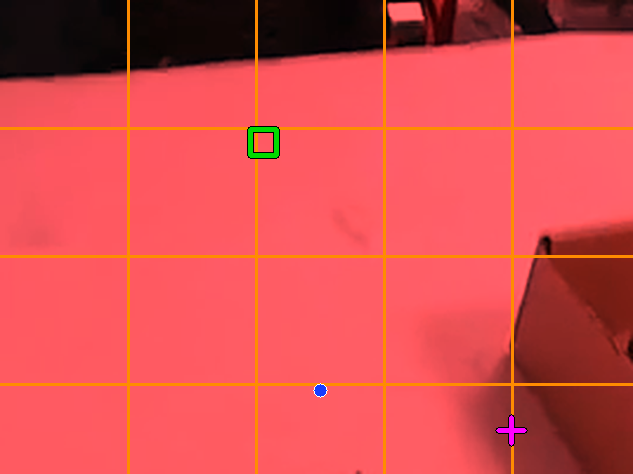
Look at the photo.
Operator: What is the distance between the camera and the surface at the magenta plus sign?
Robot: It's 334 mm away.
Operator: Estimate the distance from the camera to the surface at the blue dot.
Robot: Approximately 341 mm.
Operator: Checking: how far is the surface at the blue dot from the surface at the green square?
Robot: approx 141 mm
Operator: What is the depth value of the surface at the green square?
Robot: Maybe 449 mm.
